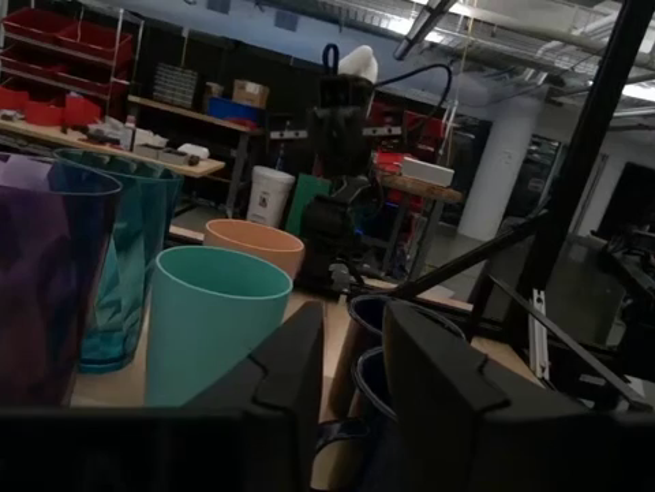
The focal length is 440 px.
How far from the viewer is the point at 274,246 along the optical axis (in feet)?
1.200

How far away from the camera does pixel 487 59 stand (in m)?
4.796

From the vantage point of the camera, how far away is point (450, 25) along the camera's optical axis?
170.19 inches

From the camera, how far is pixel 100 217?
234 millimetres

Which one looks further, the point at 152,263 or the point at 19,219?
the point at 152,263

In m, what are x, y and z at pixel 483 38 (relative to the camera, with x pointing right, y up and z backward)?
(1.563, 2.070, -4.439)

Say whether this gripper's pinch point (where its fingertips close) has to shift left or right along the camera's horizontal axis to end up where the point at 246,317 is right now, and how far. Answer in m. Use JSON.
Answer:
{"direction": "left", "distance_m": 0.049}

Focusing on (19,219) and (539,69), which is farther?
(539,69)

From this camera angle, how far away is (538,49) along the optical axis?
4465mm

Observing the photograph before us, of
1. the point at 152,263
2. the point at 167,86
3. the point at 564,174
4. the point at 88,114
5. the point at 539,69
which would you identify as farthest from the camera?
the point at 539,69

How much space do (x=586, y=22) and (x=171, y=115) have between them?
357.4 centimetres

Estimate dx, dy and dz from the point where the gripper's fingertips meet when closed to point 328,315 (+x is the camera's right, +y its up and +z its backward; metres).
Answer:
(-0.007, -0.087, -0.576)

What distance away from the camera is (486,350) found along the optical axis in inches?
29.28

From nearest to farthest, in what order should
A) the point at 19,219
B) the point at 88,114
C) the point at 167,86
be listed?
the point at 19,219 → the point at 88,114 → the point at 167,86

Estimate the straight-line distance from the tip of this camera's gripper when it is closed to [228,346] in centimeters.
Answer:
13.4

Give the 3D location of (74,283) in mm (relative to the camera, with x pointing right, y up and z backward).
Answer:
(-138, -20, -236)

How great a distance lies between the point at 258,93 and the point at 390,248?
161.7cm

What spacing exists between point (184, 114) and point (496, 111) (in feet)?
11.169

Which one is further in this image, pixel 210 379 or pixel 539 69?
pixel 539 69

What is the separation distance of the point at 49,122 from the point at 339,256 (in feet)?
6.793

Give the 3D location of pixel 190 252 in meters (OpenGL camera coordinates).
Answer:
(-0.085, -0.004, -0.271)

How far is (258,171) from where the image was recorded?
3509 mm

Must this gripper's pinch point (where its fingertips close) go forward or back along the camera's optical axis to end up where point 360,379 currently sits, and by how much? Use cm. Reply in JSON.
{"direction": "forward", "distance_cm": 15.1}

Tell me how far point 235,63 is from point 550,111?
3488 millimetres

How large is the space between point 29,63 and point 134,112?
91.0cm

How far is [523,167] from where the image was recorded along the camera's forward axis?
501.5cm

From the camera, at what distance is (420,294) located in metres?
0.857
